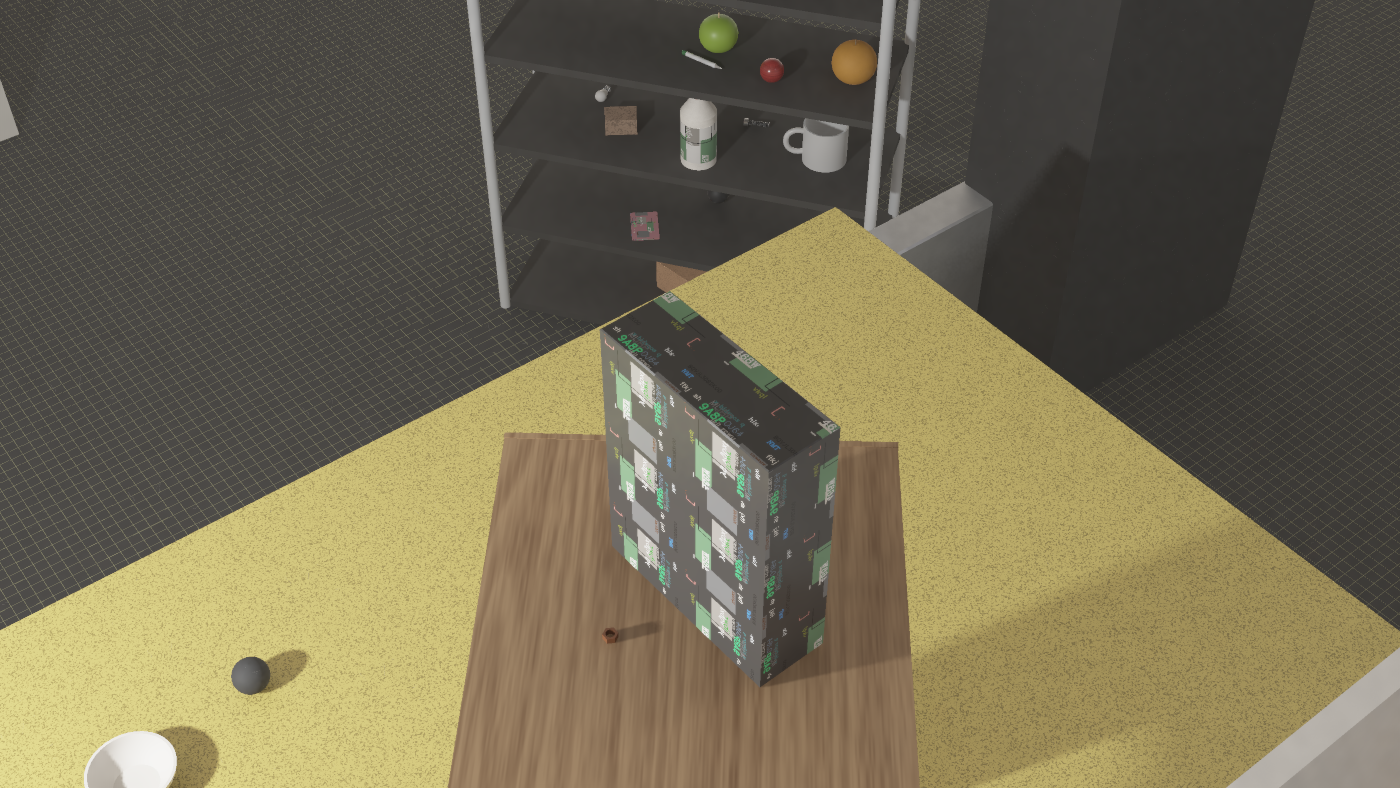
the box @ (719, 484) camera depth: 3 ft
farther target (the spot at pixel (1355, 646), the spot at pixel (839, 783)): the spot at pixel (1355, 646)
the spot at pixel (821, 159) vs the spot at pixel (128, 758) nearer: the spot at pixel (128, 758)
deeper object, the spot at pixel (812, 425) vs the ball @ (250, 675): the ball @ (250, 675)
estimated depth of the spot at pixel (1187, 261): 11 ft
